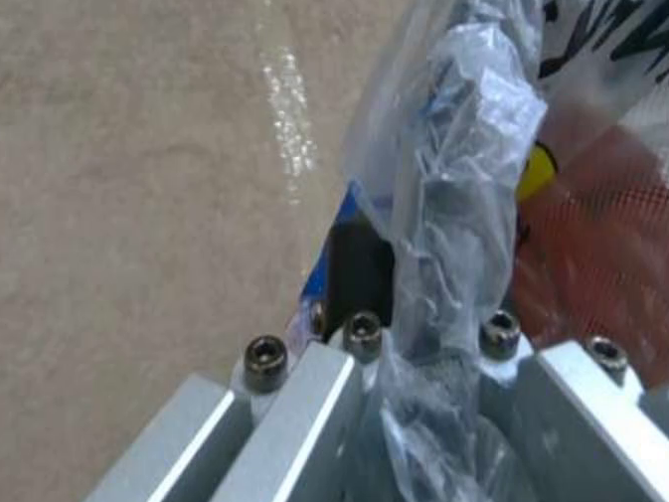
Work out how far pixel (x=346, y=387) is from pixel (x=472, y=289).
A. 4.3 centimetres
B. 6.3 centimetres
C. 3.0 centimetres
C.
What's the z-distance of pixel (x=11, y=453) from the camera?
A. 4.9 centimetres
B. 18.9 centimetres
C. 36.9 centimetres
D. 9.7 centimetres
C.
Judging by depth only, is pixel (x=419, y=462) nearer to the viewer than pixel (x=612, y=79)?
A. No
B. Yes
B.
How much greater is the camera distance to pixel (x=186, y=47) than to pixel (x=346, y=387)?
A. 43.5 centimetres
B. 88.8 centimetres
A.
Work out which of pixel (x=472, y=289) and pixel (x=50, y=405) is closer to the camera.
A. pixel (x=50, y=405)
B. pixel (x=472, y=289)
B.
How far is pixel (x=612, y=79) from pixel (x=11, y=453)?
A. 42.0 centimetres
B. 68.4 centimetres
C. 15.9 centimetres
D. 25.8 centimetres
A.
